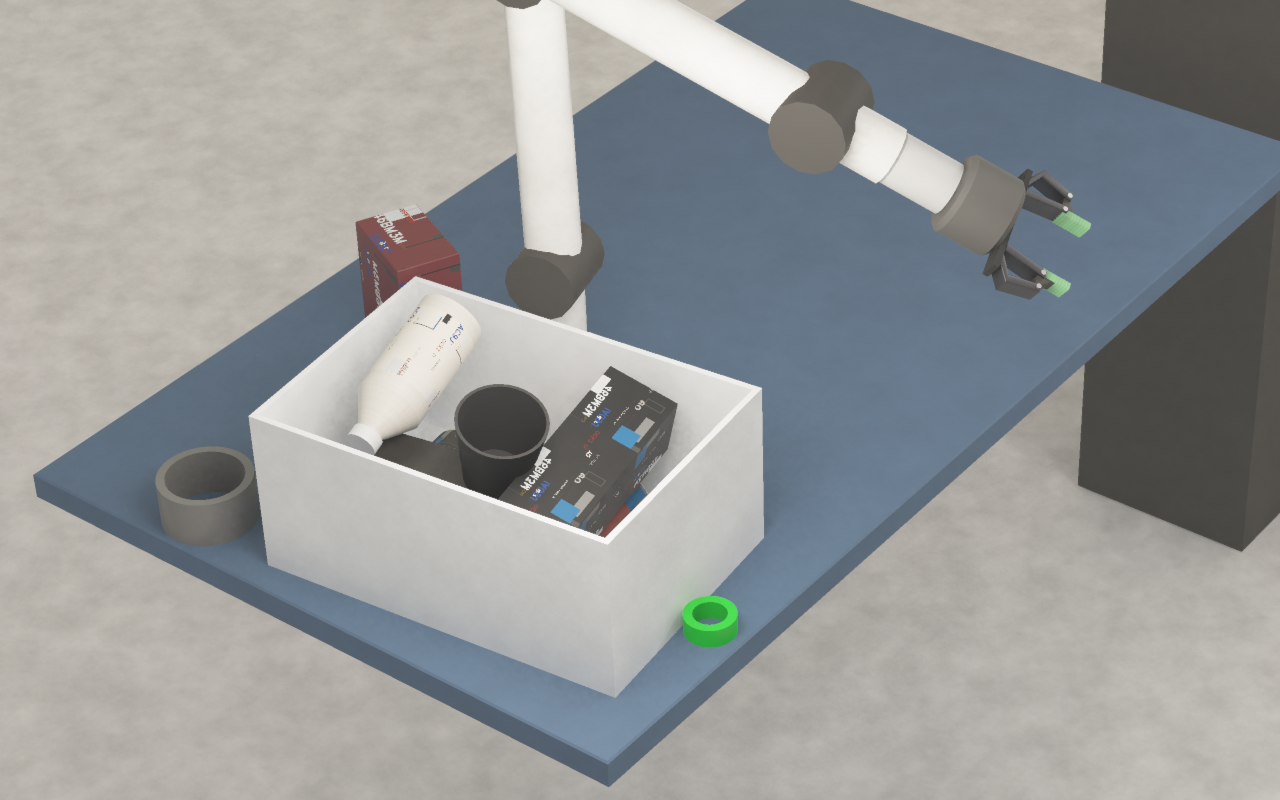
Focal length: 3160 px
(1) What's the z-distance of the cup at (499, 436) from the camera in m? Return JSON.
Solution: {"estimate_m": 2.83}
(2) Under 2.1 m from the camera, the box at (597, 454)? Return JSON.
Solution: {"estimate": false}
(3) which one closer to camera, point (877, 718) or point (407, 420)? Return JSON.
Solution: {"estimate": "point (407, 420)"}
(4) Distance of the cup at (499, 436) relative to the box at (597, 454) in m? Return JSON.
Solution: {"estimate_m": 0.09}
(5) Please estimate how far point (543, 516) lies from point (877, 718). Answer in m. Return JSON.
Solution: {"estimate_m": 1.33}
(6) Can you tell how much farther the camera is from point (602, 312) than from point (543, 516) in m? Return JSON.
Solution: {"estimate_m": 0.56}
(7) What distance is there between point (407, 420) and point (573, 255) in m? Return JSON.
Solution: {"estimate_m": 0.25}
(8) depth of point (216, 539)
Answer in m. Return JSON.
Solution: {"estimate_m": 2.95}
